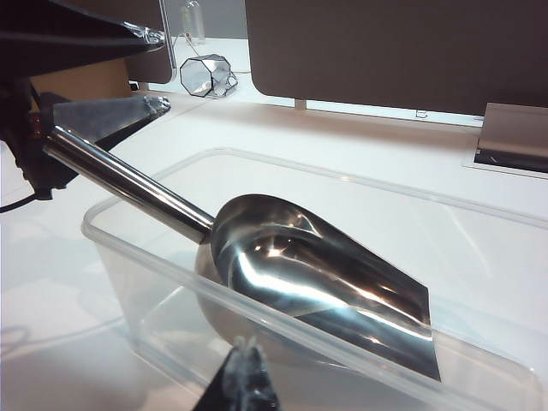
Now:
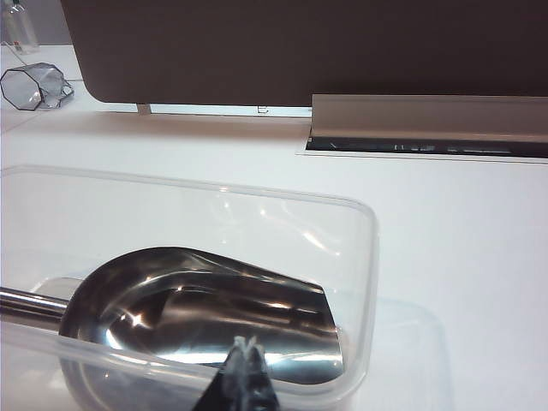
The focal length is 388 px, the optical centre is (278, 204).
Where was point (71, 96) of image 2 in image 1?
[235, 87]
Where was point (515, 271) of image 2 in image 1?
out of view
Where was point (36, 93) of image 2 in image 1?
[208, 82]
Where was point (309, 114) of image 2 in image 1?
[478, 124]
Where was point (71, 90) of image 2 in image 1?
[236, 81]
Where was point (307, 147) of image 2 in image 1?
[476, 160]
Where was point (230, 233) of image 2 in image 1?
[414, 242]
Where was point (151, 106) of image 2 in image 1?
[307, 102]
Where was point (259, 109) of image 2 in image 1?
[417, 113]
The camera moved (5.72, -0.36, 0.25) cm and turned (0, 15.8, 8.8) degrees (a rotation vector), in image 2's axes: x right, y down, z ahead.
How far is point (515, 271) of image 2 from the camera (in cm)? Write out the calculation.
In image 1: out of view, so can't triangulate
Depth ≈ 33.7 cm
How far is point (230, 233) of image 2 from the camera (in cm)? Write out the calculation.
In image 1: (414, 242)
Lens distortion: small
Corrected for the turn = (414, 242) rotated by (0, -15.8, -8.8) degrees = (306, 228)
Disparity in x = 306 - 230 = 76 px
Pixels from centre = 306 - 278 = 28 px
Depth = (focal length * move right - pixels from centre * move ahead) / disparity = (388 * 5.72 - 28 * 0.25) / 76 = (2219.36 - 7) / 76 = 2212.36 / 76 = 29.1 cm
